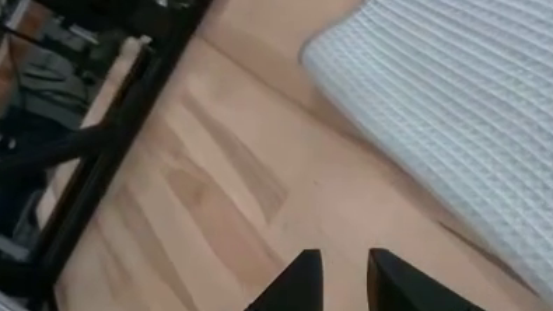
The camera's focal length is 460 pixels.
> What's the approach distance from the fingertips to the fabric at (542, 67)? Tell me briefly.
That'd be 15.6cm.
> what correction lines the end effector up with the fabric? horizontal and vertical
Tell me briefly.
Slide 11.4cm to the right and 3.5cm up.
